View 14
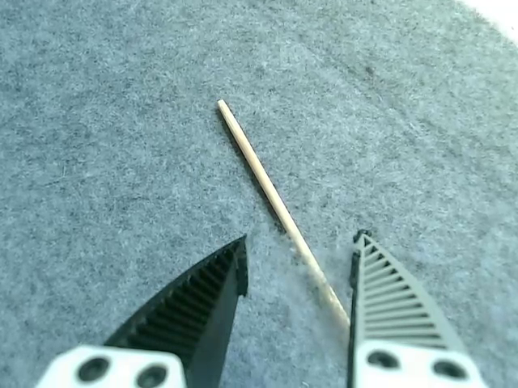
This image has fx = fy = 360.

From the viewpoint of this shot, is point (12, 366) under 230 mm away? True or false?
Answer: true
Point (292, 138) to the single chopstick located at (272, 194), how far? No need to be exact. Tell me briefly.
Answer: Approximately 35 mm.
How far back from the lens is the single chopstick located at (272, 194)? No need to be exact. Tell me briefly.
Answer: Estimated at 188 mm.
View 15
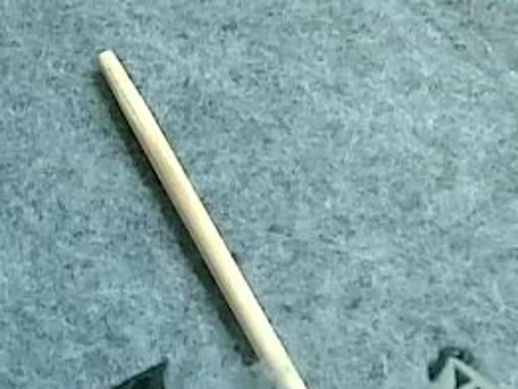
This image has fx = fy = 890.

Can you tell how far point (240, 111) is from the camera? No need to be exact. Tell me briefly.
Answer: It's 208 mm away.
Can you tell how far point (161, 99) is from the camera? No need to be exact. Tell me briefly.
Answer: Maybe 207 mm.
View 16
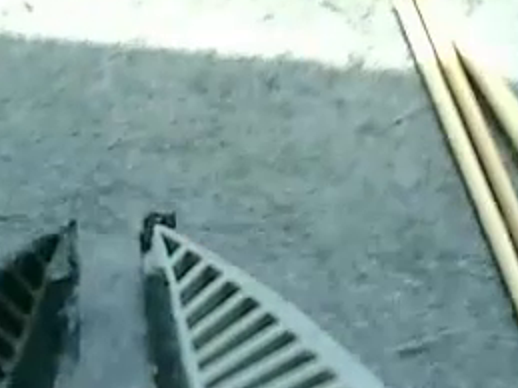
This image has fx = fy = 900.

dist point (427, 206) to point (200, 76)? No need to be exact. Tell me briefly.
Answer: Looks like 89 mm.
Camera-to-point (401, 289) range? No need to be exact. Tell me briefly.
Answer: 300 mm or so.
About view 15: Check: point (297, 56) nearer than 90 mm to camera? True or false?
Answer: false
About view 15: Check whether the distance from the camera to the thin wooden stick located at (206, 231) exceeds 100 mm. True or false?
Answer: true
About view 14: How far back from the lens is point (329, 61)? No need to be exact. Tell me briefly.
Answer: Its depth is about 213 mm.
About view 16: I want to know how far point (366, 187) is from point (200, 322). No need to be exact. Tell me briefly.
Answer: It comes to 206 mm.
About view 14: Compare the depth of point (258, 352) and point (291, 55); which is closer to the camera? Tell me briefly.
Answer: Looks like point (258, 352).
